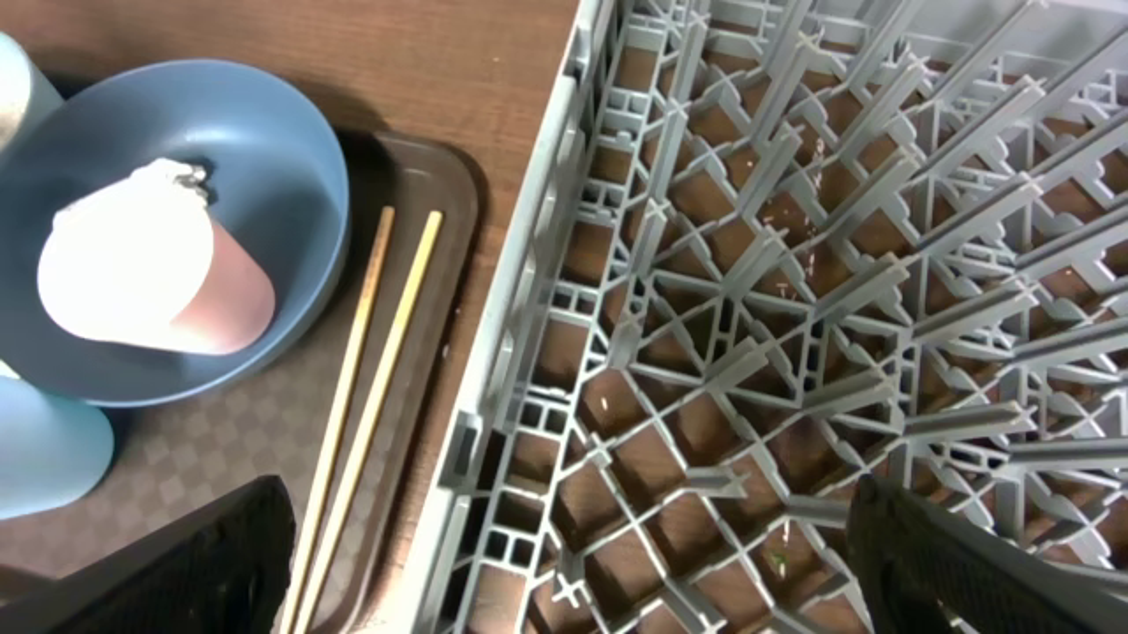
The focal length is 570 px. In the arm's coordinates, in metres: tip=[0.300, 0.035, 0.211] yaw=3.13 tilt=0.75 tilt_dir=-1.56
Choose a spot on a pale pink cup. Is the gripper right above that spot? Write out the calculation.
Pale pink cup: at (154, 282)
Spot straight below the gripper: (570, 512)
Error right in the image ≈ -0.180 m
Error up in the image ≈ 0.095 m
Image right, in the arm's axes = (cos(yaw), sin(yaw)) = (cos(3.13), sin(3.13)) = (-1.000, 0.012)
Image up, in the arm's axes = (-sin(yaw), cos(yaw)) = (-0.012, -1.000)
Move = error right × image right + error up × image up = -0.180 × (-1.000, 0.012) + 0.095 × (-0.012, -1.000) = (0.179, -0.097) m
Target = tip + move = (0.300, 0.035) + (0.179, -0.097) = (0.479, -0.062) m
Length of the move = √(0.179² + (-0.097)²) = 0.204 m
Lined up (within 0.02 m)? 0.204 ≥ 0.02, so no
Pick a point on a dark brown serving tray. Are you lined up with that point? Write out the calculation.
Dark brown serving tray: at (217, 439)
Spot straight below the gripper: (570, 512)
Error right in the image ≈ -0.196 m
Error up in the image ≈ 0.037 m
Image right, in the arm's axes = (cos(yaw), sin(yaw)) = (cos(3.13), sin(3.13)) = (-1.000, 0.012)
Image up, in the arm's axes = (-sin(yaw), cos(yaw)) = (-0.012, -1.000)
Move = error right × image right + error up × image up = -0.196 × (-1.000, 0.012) + 0.037 × (-0.012, -1.000) = (0.196, -0.039) m
Target = tip + move = (0.300, 0.035) + (0.196, -0.039) = (0.496, -0.004) m
Length of the move = √(0.196² + (-0.039)²) = 0.200 m
Lined up (within 0.02 m)? 0.200 ≥ 0.02, so no
